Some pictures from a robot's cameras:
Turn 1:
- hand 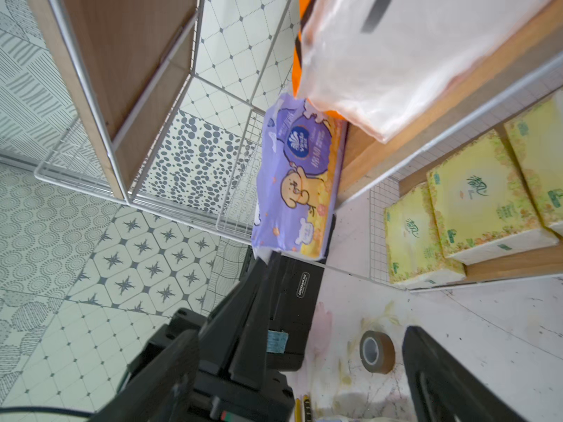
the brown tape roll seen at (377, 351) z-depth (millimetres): 373
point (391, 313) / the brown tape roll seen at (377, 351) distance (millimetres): 63
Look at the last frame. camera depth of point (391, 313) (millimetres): 395
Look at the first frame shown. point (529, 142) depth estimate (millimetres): 219
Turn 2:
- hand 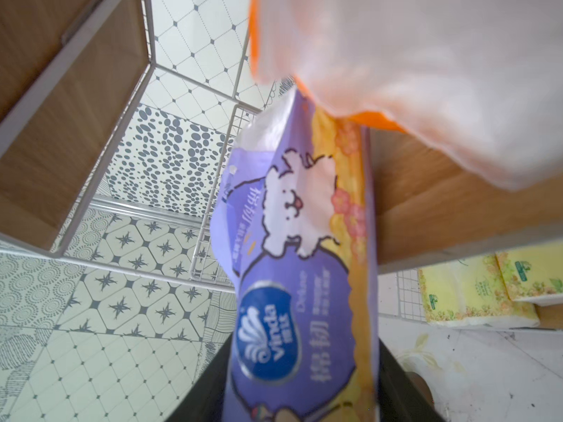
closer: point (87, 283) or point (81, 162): point (81, 162)
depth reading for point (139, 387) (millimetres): 611
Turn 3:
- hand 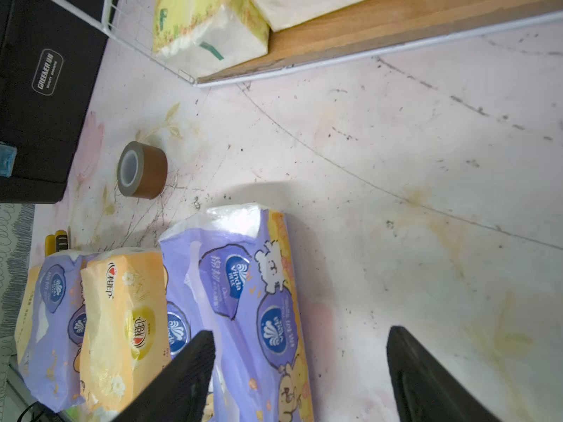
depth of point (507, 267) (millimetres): 105
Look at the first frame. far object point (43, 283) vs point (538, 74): point (43, 283)
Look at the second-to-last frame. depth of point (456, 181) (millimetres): 61
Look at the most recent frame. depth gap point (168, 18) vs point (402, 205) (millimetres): 49
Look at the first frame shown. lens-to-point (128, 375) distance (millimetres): 142
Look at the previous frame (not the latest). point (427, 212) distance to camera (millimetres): 69
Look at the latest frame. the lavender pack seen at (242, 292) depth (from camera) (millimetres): 141
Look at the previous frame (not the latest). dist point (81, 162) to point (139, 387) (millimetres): 637
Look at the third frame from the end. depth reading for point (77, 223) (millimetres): 759
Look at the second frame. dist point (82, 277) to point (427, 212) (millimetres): 851
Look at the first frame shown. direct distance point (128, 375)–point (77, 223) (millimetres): 811
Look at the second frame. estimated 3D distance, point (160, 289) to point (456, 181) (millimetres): 806
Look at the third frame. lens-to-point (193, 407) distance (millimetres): 83
